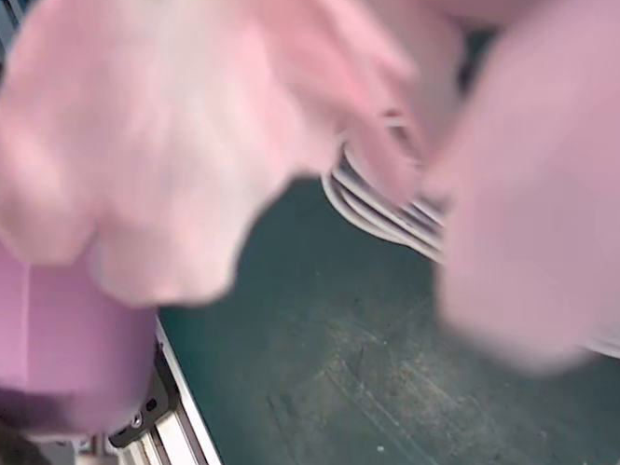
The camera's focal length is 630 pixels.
The point at <346, 288> is at a depth of 37.0cm.
The point at <506, 374> is at a depth of 33.1cm.
The point at <250, 457> is at a depth of 39.0cm.
The point at <542, 400> is at a depth of 32.4cm.
The point at <285, 444> is at a depth of 38.0cm.
